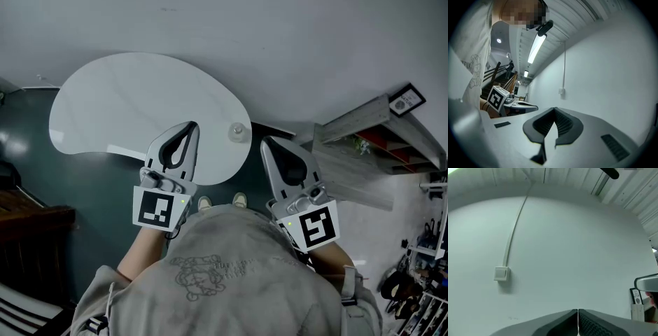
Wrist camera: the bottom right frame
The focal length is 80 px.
1. Camera-to-wall switch at (500, 273) range?
A: 0.757 m B: 0.332 m C: 0.501 m
C
2. What is the depth value of pixel (530, 285)?
A: 0.338 m B: 0.795 m C: 0.518 m D: 1.219 m
C
3. Tell me the distance from the viewpoint to pixel (614, 288).
A: 0.757 m B: 1.104 m C: 0.519 m D: 1.610 m
C
